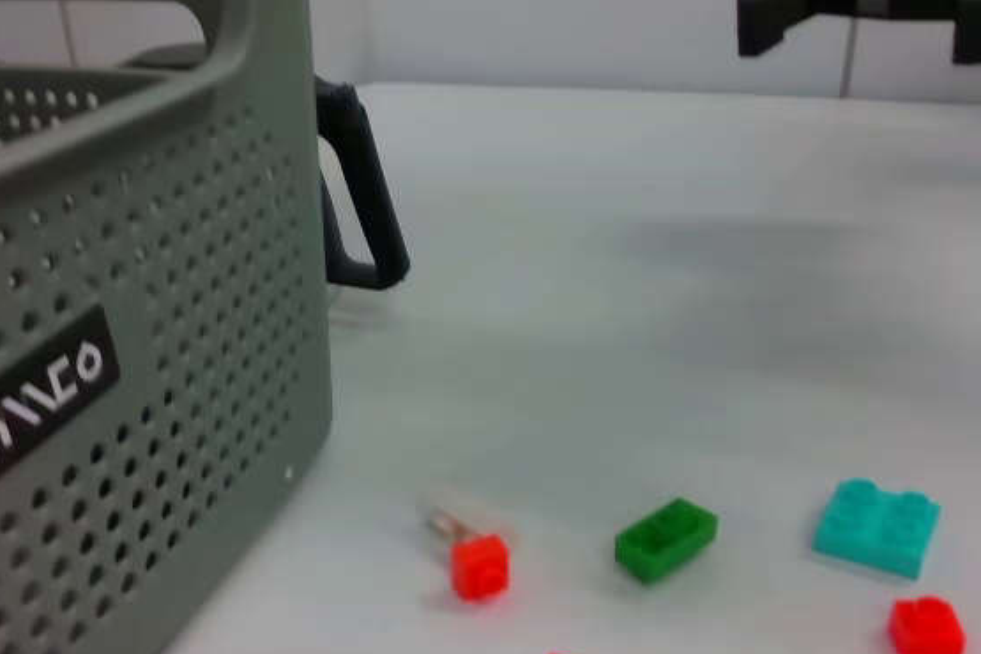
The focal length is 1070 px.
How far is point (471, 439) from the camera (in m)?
0.42
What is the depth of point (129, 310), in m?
0.27
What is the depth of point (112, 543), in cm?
27.6
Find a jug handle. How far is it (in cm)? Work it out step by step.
Pixel: (359, 188)
Edge pixels: (356, 90), (368, 289)
Size in the image = √((368 - 356)² + (289 - 90)²) = 199 px
Actual size ≈ 8.9 cm
Depth = focal length · actual size / size in the image = 1070 · 8.9 / 199 = 47.9 cm
